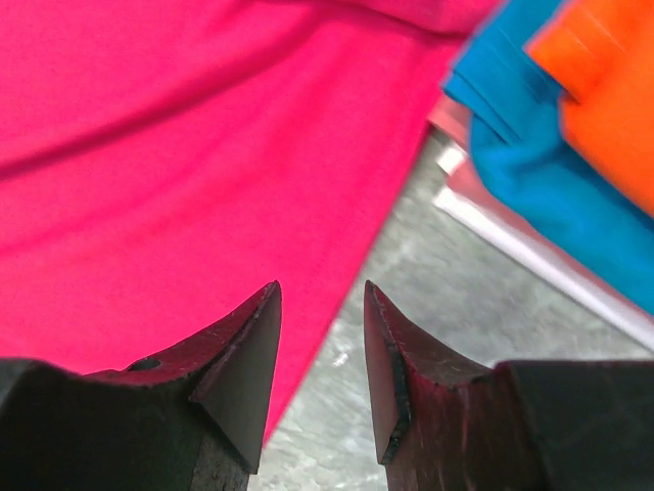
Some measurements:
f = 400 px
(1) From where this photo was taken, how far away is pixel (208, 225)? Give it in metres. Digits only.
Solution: 0.202
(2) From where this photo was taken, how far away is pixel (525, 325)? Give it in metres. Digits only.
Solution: 0.211
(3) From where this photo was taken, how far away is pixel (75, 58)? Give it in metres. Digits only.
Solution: 0.188
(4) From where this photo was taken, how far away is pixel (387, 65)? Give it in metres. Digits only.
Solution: 0.185
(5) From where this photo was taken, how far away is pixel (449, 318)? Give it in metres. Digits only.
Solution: 0.211
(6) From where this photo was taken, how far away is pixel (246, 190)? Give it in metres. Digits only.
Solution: 0.197
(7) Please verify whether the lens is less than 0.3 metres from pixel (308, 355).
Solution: Yes
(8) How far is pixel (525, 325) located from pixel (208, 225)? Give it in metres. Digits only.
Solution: 0.172
